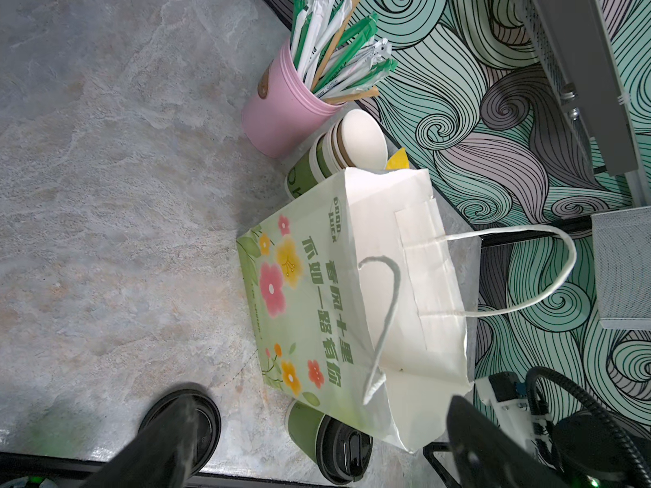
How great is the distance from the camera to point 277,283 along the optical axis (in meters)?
0.322

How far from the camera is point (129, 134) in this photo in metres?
0.356

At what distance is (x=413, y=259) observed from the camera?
29.6 cm

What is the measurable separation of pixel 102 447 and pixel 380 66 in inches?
20.66

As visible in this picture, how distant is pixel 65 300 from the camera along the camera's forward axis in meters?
0.291

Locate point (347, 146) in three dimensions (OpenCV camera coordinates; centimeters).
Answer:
(2.8, -11.8, 35.6)

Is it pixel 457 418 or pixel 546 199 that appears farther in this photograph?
pixel 546 199

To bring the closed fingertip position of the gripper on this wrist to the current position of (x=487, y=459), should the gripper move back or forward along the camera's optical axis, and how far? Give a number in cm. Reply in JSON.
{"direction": "back", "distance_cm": 2.2}

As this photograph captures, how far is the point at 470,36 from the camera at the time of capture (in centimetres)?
53.6

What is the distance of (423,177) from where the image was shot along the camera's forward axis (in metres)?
0.275

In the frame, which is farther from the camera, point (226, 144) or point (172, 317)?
point (226, 144)

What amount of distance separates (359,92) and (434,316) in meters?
0.256

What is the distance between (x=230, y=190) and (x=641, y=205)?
38.03 inches

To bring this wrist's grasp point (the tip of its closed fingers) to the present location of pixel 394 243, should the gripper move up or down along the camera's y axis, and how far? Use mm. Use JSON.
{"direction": "up", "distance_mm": 52}

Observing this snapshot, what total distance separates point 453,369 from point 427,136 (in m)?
0.619

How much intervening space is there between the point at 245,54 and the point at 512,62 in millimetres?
516

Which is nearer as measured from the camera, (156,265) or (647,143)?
(156,265)

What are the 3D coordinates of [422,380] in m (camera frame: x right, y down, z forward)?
(0.106, 0.140, 0.296)

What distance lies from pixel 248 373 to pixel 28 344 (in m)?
0.240

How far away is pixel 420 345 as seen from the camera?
30.4 centimetres

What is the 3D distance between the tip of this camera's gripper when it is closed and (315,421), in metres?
0.311

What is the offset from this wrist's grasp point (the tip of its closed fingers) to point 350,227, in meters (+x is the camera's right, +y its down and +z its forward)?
(0.019, -0.063, 0.112)

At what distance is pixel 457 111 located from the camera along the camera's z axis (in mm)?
664

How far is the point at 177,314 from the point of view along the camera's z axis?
1.157ft

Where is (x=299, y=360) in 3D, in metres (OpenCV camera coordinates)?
(-0.030, 0.122, 0.304)

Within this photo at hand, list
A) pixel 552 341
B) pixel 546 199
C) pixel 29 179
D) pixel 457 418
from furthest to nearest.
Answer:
pixel 546 199 → pixel 552 341 → pixel 29 179 → pixel 457 418

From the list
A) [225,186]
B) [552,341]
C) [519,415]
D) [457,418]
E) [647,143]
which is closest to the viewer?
[457,418]
